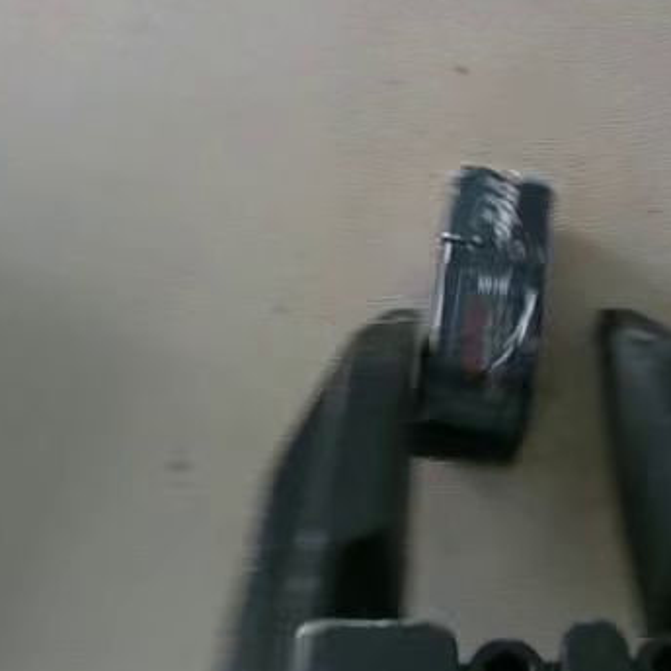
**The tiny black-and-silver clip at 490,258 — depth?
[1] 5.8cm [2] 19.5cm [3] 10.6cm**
[3]

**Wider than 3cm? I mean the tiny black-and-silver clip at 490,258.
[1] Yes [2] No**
[2]

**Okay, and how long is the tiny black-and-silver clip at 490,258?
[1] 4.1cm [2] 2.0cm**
[1]

